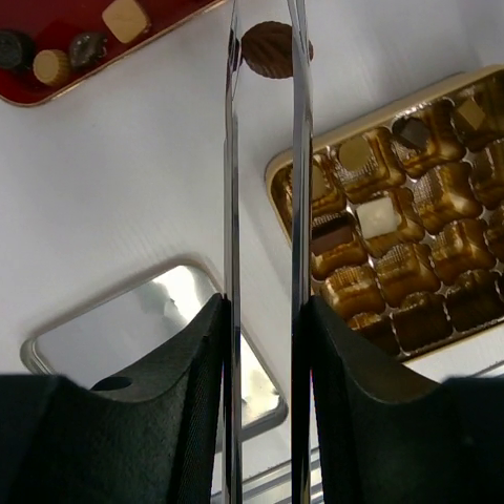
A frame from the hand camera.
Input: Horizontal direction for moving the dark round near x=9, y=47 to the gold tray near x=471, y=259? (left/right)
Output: right
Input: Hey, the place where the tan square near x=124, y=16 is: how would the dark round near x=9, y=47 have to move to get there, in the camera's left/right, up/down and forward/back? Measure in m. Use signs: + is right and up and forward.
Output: [0.076, 0.021, 0.000]
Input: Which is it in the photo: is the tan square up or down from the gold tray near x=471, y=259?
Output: up
